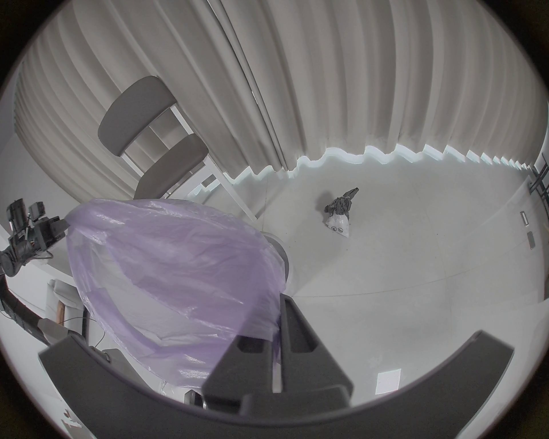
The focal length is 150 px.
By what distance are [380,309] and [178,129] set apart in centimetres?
128.2

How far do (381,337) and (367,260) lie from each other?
29.4 centimetres

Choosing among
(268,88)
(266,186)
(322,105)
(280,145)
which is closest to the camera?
(268,88)

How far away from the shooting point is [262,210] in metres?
0.787

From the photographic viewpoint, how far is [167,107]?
1.565 feet

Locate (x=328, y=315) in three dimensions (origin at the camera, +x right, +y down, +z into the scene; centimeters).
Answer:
(19.6, 34.3, 46.0)

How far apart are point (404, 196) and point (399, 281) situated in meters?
0.399

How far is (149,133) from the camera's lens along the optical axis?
0.626 m

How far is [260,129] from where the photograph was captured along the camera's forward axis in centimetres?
63.6

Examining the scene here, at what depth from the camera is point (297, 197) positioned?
0.756m

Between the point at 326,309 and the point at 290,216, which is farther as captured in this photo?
the point at 290,216

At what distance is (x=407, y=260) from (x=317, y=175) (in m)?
0.601

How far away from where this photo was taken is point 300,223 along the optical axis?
0.680 meters

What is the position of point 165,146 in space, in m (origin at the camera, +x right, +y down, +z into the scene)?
(-0.706, -0.479, 0.764)

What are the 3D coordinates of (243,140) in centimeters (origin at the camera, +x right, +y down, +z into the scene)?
(-16.5, -43.0, 72.7)

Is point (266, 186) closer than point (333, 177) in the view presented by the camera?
No

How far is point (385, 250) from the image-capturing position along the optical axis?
49.6 centimetres

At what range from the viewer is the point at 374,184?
25.38 inches

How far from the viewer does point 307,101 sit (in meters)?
0.512

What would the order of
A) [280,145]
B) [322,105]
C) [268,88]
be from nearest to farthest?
[268,88] < [322,105] < [280,145]

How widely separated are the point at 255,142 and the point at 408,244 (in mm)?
897

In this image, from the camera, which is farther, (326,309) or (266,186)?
(266,186)

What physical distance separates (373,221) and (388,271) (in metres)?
0.220
